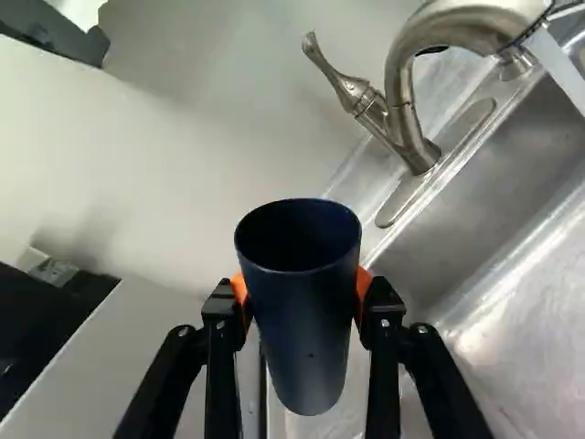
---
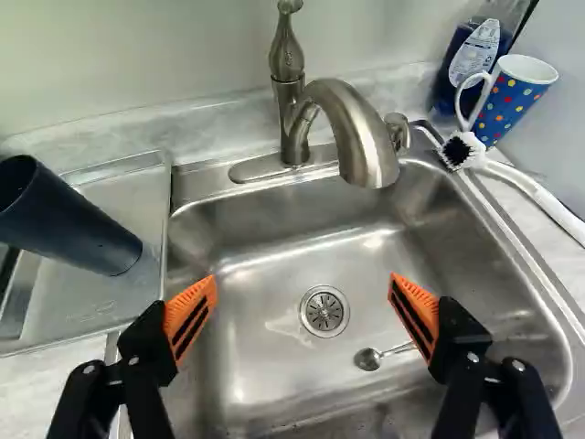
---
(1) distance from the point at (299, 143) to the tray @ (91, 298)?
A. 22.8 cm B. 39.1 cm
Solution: B
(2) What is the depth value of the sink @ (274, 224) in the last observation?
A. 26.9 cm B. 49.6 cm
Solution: B
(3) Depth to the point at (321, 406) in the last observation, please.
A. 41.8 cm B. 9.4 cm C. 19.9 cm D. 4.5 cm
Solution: A
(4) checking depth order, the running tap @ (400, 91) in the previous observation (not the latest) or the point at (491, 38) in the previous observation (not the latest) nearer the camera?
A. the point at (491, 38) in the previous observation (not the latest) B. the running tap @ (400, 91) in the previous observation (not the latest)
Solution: A
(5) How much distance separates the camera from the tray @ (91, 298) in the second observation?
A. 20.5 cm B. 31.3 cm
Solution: B
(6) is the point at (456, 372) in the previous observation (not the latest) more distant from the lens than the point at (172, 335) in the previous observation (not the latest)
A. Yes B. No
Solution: B
